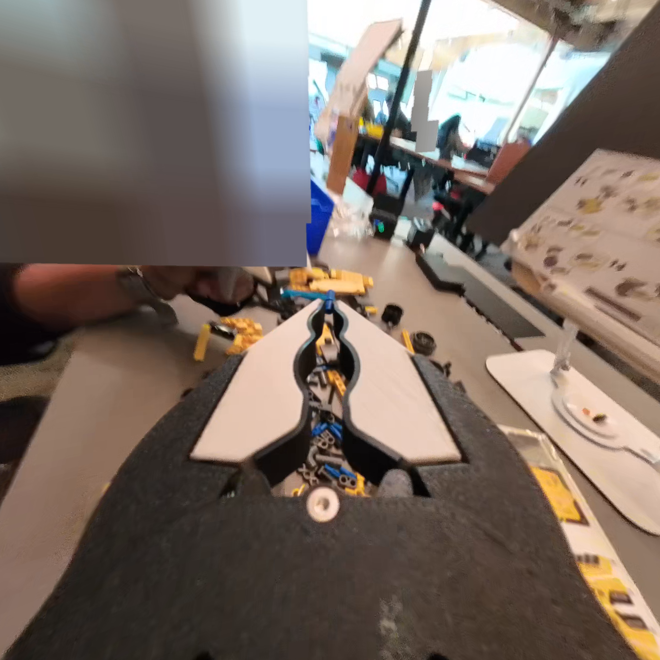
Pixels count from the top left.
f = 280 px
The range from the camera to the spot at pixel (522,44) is 470.6 centimetres.
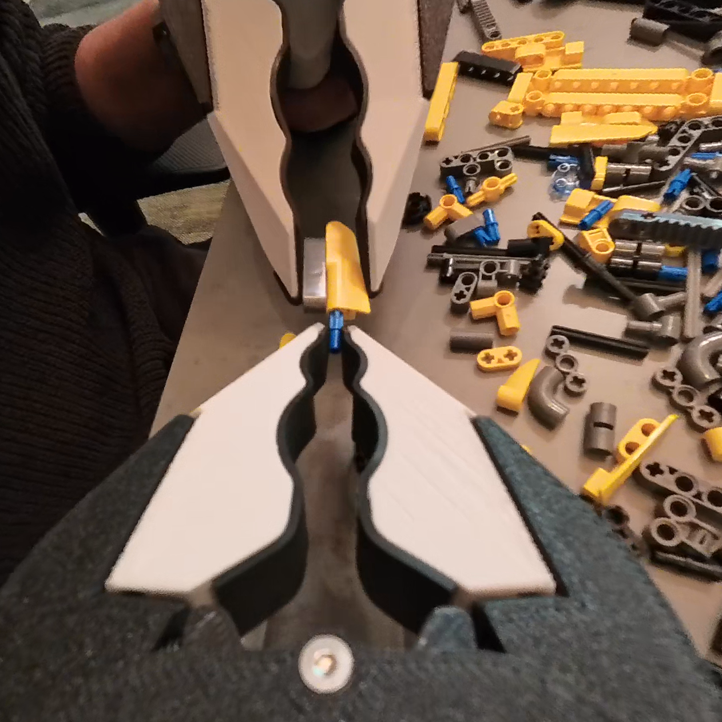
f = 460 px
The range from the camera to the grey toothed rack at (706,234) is 16.8 centimetres.
